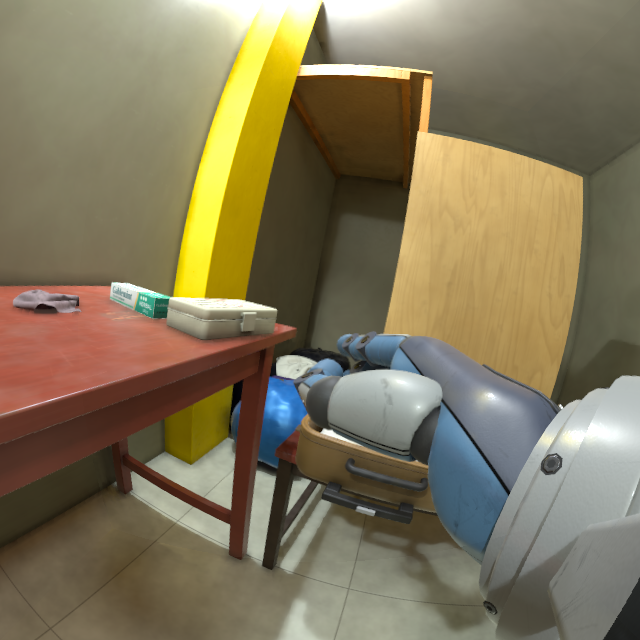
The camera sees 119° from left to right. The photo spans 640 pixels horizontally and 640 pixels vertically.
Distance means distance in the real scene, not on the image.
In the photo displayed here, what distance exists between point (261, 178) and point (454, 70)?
1.793m

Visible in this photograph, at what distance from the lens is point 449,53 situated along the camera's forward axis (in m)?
1.434

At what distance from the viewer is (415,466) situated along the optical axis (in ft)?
1.583

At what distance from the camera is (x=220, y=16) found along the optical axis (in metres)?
0.761

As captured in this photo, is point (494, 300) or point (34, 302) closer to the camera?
point (34, 302)

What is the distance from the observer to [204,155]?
1026 mm

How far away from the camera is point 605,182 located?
6.129ft

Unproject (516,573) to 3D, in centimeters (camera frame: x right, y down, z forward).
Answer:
(3.1, 4.0, 3.0)

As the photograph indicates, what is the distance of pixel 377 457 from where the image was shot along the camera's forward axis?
506mm

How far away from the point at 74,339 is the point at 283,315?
205.3cm

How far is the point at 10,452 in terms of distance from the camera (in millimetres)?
145

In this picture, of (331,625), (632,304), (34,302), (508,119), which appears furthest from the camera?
(508,119)

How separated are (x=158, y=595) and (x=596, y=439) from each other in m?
0.975

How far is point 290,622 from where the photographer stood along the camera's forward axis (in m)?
0.528

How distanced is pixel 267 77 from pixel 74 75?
0.819 m

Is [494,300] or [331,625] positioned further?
[494,300]

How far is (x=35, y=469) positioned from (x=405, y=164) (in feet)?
8.500

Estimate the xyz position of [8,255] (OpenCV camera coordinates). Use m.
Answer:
(-0.717, -0.149, 0.438)

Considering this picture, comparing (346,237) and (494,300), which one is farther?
(346,237)

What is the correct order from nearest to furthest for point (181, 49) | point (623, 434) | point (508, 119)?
point (623, 434)
point (181, 49)
point (508, 119)

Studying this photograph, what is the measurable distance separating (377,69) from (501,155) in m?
0.731

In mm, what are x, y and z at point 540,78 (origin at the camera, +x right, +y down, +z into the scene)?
(1556, -1704, 1290)

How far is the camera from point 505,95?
65.23 inches
